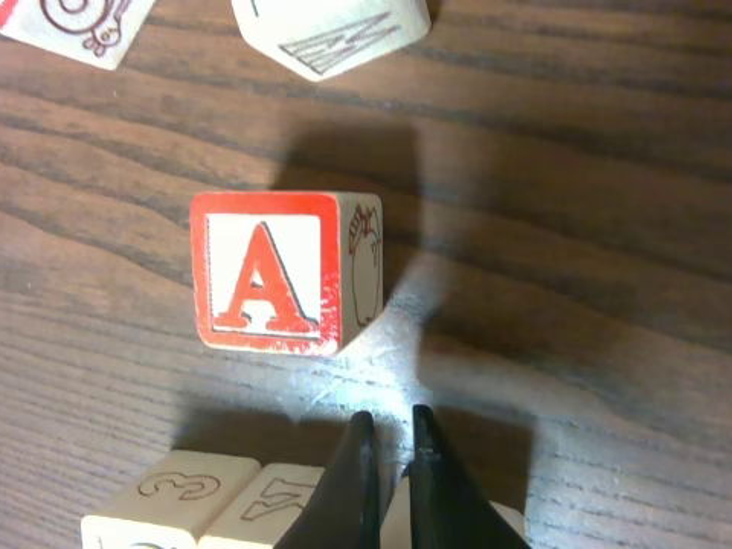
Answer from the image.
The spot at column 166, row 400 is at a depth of 137mm.
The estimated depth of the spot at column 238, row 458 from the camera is 133mm.
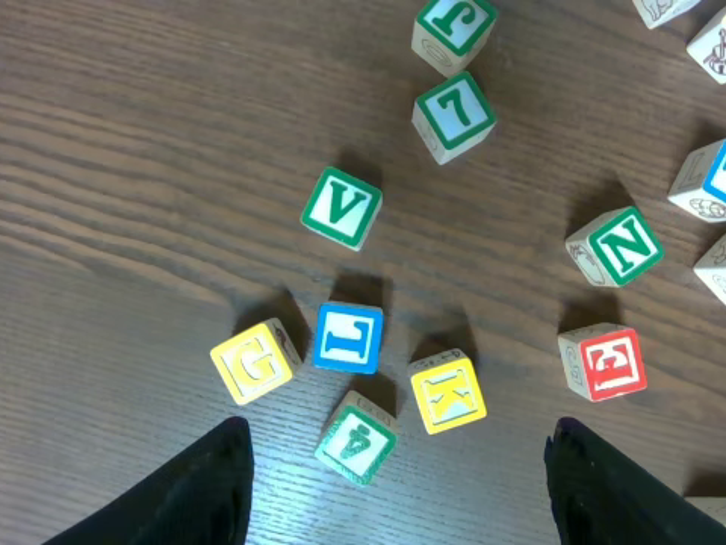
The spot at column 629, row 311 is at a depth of 258mm.
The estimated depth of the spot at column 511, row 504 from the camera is 260mm.
